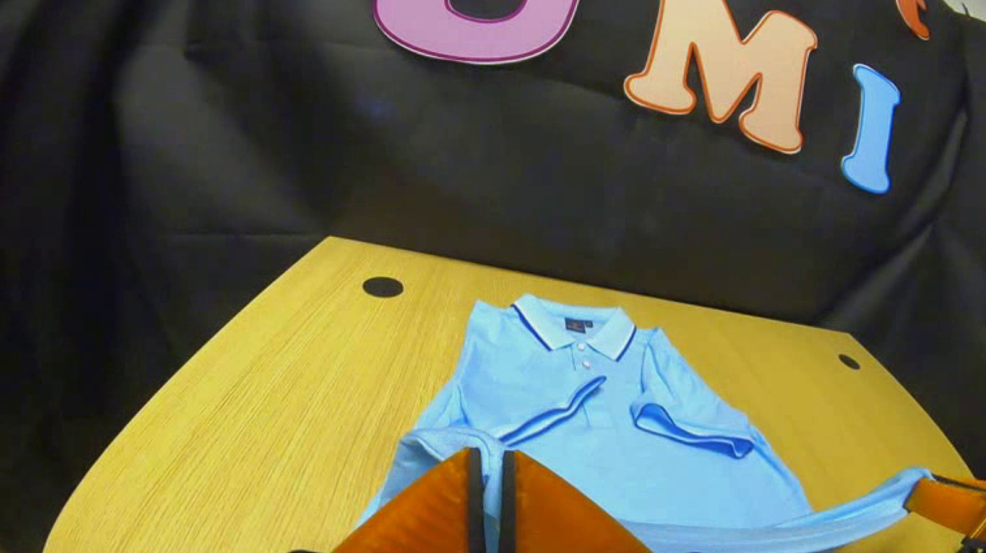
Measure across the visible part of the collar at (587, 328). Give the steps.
Actual span ≈ 14.0 cm
Opposite edges: (523, 319), (634, 336)
Span in pixels = √((634 - 523)² + (336 - 319)²) = 112 px
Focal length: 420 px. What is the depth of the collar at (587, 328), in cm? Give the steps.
Distance from the camera = focal length · actual span / span in pixels = 420 · 14.0 / 112 = 52.5 cm
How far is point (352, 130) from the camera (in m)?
0.52
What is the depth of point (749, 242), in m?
0.59
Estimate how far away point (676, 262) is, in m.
0.61
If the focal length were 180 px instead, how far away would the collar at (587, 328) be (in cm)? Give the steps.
Distance from the camera = focal length · actual span / span in pixels = 180 · 14.0 / 112 = 22.5 cm
